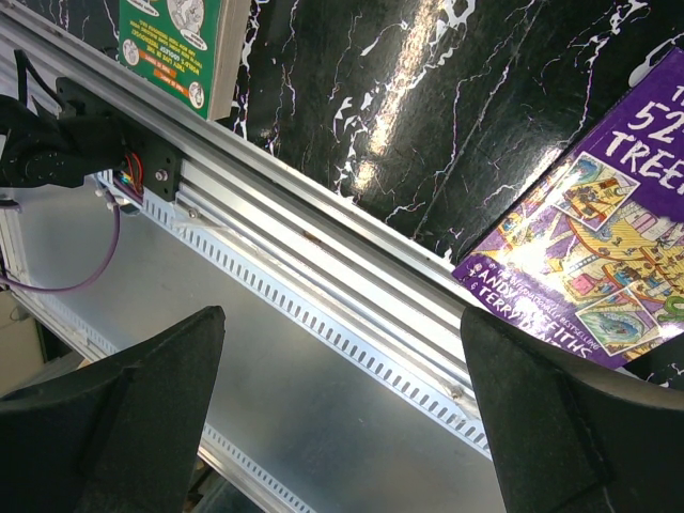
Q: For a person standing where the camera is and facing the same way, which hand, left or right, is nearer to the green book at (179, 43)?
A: left
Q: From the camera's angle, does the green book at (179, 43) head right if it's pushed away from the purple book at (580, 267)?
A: no
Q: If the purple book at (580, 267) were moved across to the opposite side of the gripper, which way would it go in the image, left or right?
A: left
